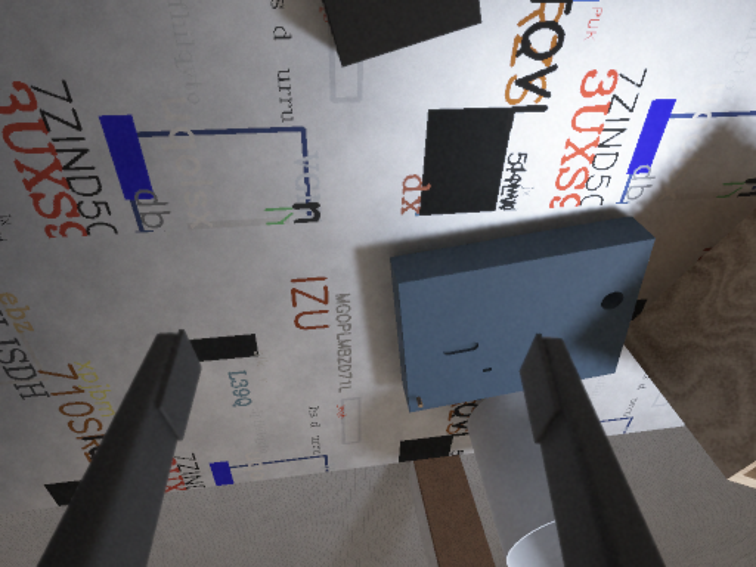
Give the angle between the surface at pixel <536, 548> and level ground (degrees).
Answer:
88°
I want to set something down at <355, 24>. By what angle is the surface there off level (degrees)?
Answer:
0°
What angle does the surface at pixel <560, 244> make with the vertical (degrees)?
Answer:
0°
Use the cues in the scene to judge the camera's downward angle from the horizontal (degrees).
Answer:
51°
